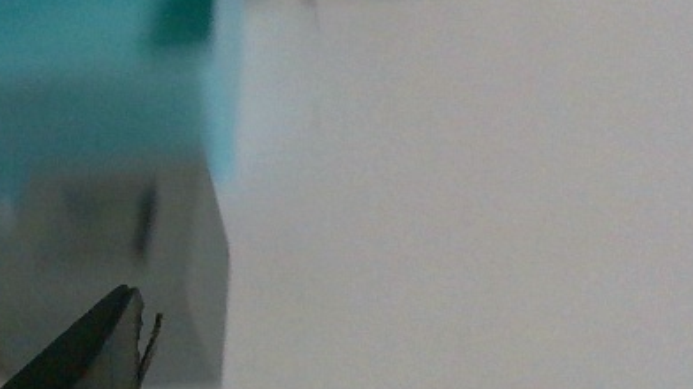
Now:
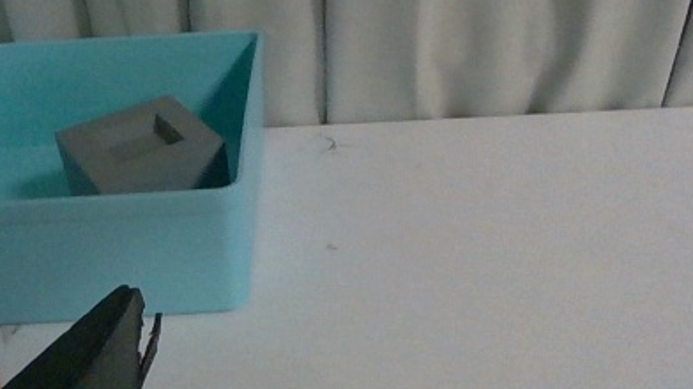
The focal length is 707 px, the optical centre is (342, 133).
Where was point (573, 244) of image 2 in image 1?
[561, 104]
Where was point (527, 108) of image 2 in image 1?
out of view
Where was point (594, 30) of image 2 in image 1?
out of view
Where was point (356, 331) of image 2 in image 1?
[342, 196]
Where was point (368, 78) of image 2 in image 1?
out of view
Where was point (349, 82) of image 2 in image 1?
out of view
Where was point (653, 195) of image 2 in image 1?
[643, 51]
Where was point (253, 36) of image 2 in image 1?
out of view
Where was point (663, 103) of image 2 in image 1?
out of view
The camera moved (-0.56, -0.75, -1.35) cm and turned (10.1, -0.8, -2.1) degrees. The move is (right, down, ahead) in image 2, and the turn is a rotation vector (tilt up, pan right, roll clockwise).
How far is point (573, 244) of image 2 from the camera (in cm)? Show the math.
In image 1: (561, 104)
Lens distortion: small
With the camera's turn undone = (561, 104) rotated by (-10.1, 0.8, 2.1) degrees = (573, 238)
Parallax in y = 238 - 244 = -6 px, too small to triangulate
Estimated depth: about 50.9 cm
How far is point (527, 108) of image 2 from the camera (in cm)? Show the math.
In image 1: out of view, so can't triangulate
Estimated depth: about 67.1 cm
